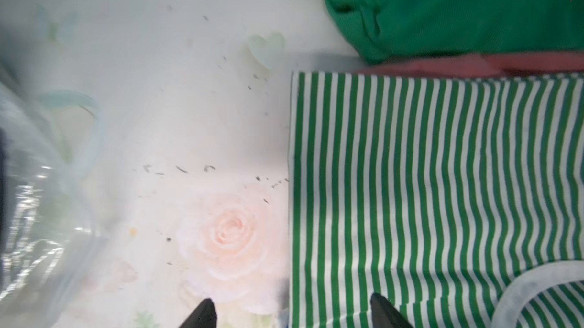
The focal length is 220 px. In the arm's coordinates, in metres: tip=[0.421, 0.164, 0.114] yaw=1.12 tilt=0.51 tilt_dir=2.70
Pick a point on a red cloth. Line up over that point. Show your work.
Red cloth: at (517, 64)
Going straight down, the gripper lands at: (292, 259)
Gap right in the image ≈ 0.181 m
Gap up in the image ≈ 0.143 m
Image right, in the arm's axes = (cos(yaw), sin(yaw)) = (cos(1.12), sin(1.12)) = (0.436, 0.900)
Image up, in the arm's axes = (-sin(yaw), cos(yaw)) = (-0.900, 0.436)
Move = gap right × image right + gap up × image up = 0.181 × (0.436, 0.900) + 0.143 × (-0.900, 0.436) = (-0.050, 0.225) m
Target = tip + move = (0.421, 0.164) + (-0.050, 0.225) = (0.371, 0.389) m
Distance to move = √((-0.050)² + 0.225²) = 0.230 m
Lined up before the move (within 0.02 m)? 0.230 ≥ 0.02, so no
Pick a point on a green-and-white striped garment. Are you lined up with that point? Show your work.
Green-and-white striped garment: at (443, 190)
Going straight down, the gripper lands at: (292, 259)
Gap right in the image ≈ 0.114 m
Gap up in the image ≈ 0.047 m
Image right, in the arm's axes = (cos(yaw), sin(yaw)) = (cos(1.12), sin(1.12)) = (0.436, 0.900)
Image up, in the arm's axes = (-sin(yaw), cos(yaw)) = (-0.900, 0.436)
Move = gap right × image right + gap up × image up = 0.114 × (0.436, 0.900) + 0.047 × (-0.900, 0.436) = (0.007, 0.123) m
Target = tip + move = (0.421, 0.164) + (0.007, 0.123) = (0.428, 0.287) m
Distance to move = √(0.007² + 0.123²) = 0.123 m
Lined up (within 0.02 m)? 0.123 ≥ 0.02, so no
